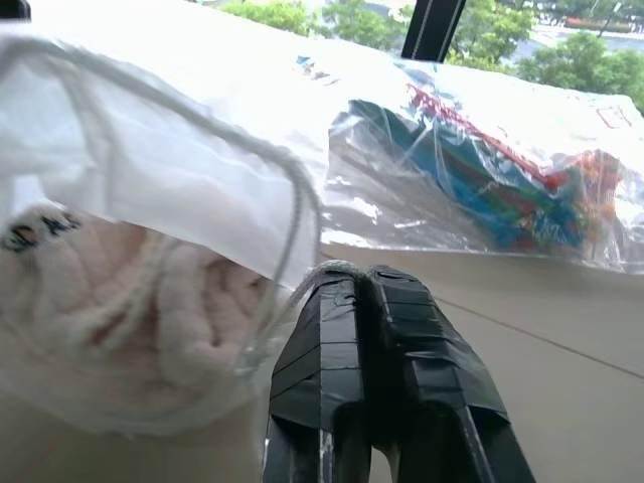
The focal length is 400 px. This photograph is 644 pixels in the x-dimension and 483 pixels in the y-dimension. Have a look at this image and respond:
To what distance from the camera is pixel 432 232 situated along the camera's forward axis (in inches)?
11.37

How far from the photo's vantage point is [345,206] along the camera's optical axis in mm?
288

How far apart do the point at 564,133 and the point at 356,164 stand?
0.683 ft

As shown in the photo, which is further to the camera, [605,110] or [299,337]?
[605,110]

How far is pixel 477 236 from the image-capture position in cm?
29.6

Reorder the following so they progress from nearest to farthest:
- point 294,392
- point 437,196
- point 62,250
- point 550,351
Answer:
point 294,392 → point 62,250 → point 550,351 → point 437,196

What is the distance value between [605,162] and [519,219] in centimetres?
11.9

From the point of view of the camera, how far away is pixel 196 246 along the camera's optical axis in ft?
0.488

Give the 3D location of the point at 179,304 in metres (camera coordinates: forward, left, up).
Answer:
(0.148, 0.047, -0.023)

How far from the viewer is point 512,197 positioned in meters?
0.327

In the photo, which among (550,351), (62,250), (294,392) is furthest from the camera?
(550,351)

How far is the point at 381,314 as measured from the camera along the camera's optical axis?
0.226 ft

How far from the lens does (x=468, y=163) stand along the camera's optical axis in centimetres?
34.4

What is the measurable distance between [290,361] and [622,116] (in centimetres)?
49.1

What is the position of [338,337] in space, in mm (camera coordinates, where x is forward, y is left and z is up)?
(65, -5, -16)

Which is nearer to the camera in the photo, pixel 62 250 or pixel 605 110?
pixel 62 250

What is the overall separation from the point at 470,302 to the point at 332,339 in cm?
20.5

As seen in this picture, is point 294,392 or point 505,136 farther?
point 505,136

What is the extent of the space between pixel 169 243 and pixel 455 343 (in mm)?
116

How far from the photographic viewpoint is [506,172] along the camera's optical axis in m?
0.337

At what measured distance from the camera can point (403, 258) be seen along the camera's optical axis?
26.6 cm

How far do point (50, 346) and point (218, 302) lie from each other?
6.4 centimetres

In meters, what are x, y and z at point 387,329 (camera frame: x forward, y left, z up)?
(0.066, -0.013, -0.014)
